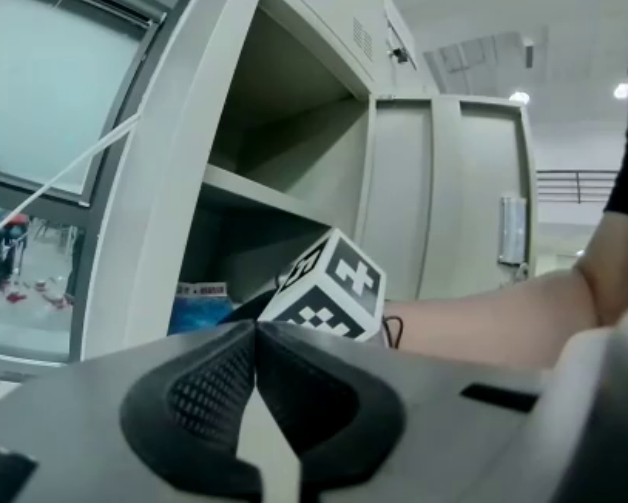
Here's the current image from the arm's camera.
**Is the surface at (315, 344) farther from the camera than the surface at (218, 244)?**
nope

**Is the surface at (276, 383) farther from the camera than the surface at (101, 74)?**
nope

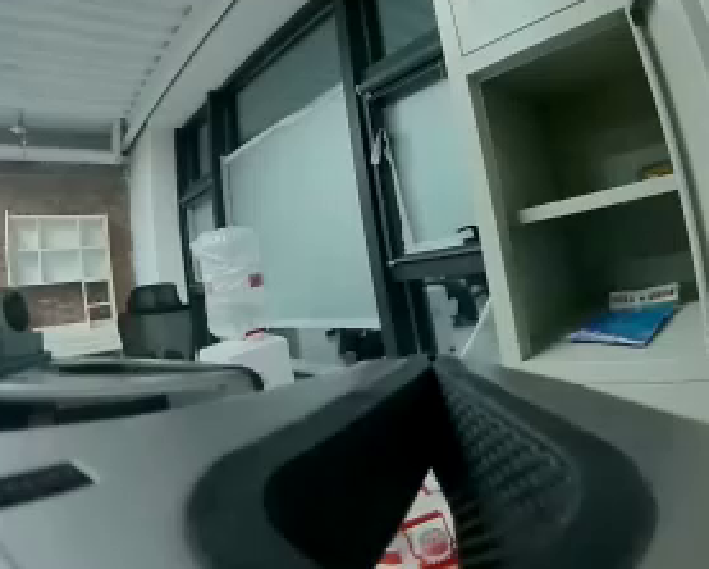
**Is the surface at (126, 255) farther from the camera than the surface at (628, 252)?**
yep

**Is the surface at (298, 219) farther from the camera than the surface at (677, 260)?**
yep

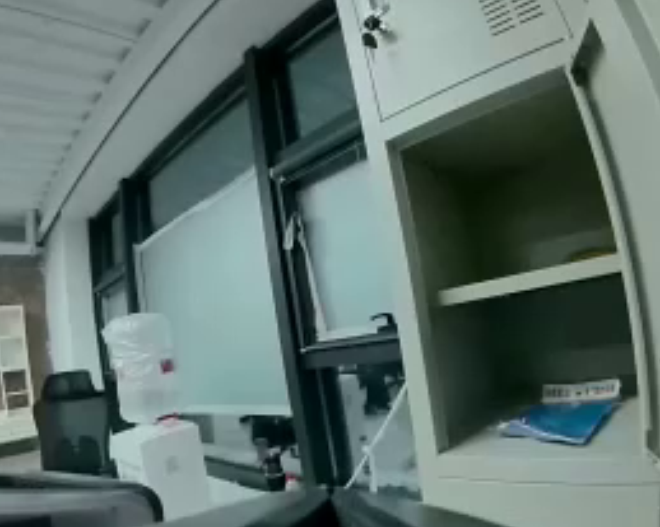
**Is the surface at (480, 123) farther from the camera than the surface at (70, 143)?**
nope

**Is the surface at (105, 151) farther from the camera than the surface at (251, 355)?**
yep

